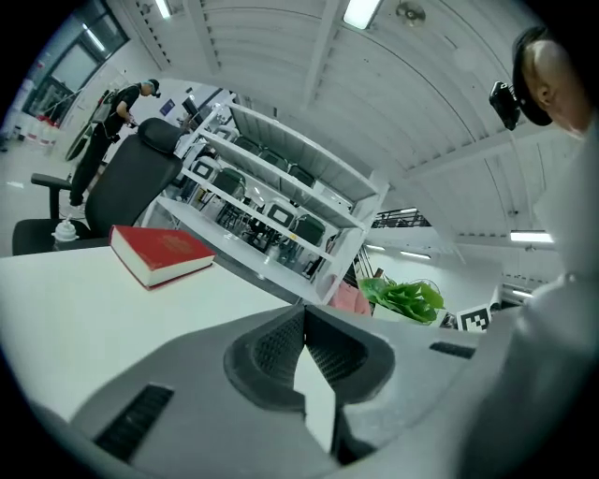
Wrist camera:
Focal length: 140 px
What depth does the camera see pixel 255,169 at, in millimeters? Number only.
1352
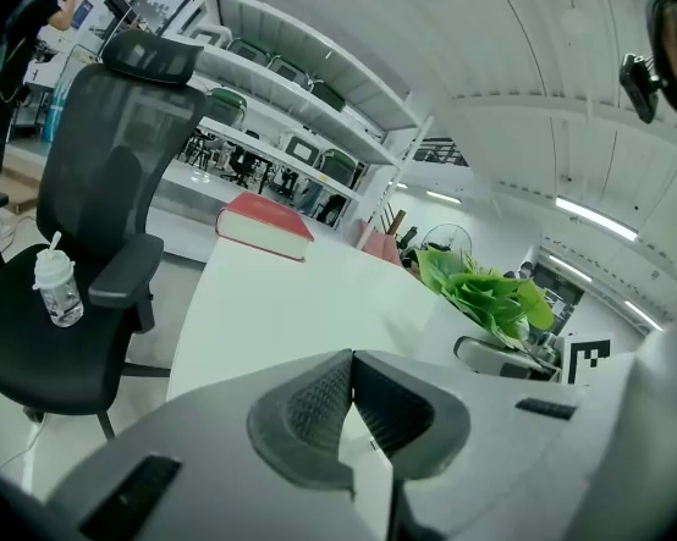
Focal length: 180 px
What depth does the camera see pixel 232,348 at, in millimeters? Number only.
129
